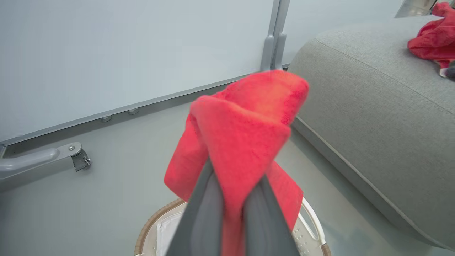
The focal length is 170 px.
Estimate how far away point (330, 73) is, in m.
0.417
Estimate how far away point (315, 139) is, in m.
0.516
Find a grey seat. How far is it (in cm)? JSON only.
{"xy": [375, 119], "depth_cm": 35.1}
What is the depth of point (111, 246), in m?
0.386
